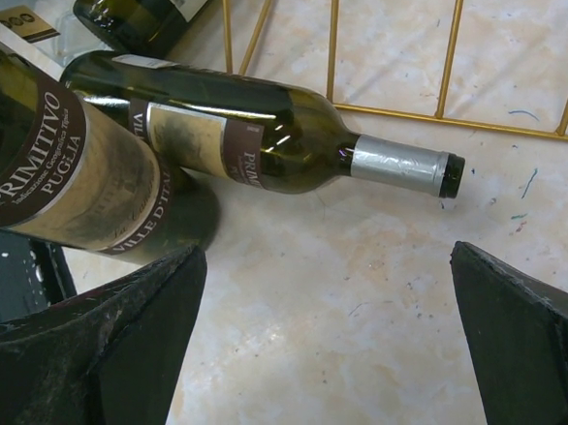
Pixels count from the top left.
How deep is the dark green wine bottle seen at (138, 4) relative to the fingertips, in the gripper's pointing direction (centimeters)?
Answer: 25 cm from the fingertips.
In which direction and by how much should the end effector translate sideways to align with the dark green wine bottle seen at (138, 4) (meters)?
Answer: Estimate: 0.15 m to the left.
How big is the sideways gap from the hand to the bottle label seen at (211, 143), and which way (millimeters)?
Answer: 78 mm to the left, roughly.
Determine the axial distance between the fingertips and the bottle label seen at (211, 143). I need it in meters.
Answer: Something like 0.12 m.
